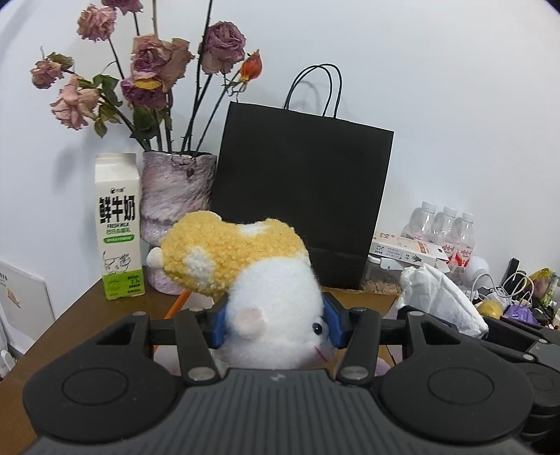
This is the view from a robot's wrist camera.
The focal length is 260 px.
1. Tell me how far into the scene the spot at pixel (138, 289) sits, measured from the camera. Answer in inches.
15.4 inches.
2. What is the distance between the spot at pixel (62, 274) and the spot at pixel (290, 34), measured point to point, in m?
Straight line: 0.815 meters.
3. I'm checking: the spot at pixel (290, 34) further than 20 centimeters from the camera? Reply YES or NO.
YES
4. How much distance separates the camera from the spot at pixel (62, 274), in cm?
53.7 centimeters or so.
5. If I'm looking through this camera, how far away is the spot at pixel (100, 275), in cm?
The camera is 53.5 centimeters from the spot at pixel (100, 275).
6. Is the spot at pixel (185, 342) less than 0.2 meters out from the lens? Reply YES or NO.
YES
